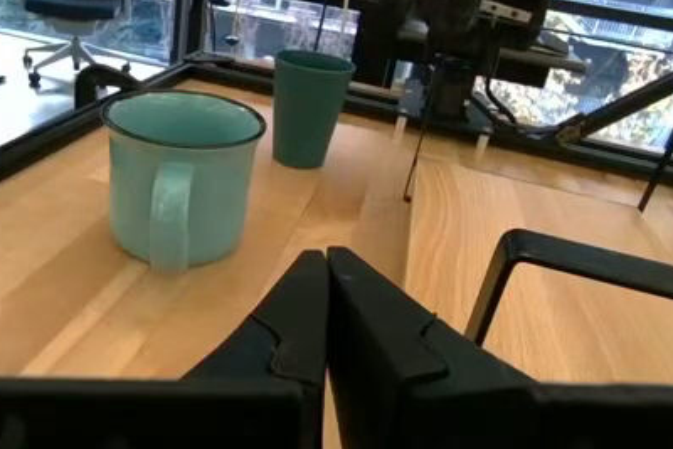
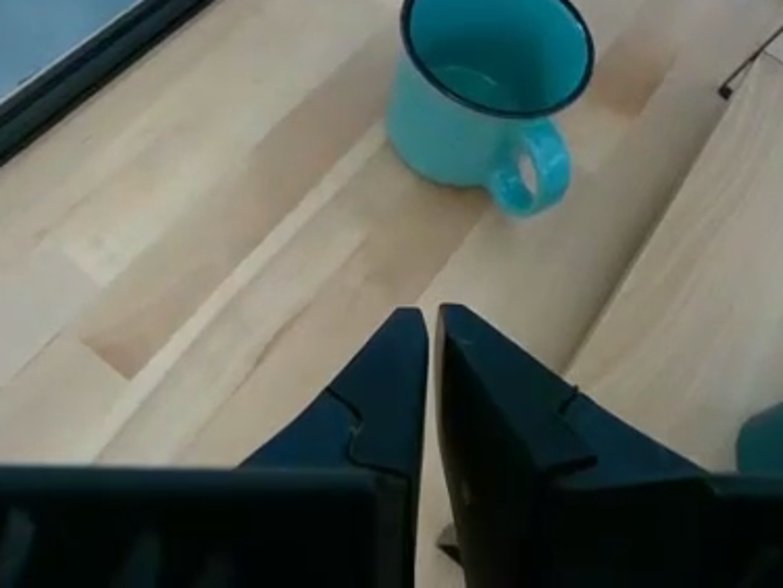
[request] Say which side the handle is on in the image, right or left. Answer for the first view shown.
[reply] left
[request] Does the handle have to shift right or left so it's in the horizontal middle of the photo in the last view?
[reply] left
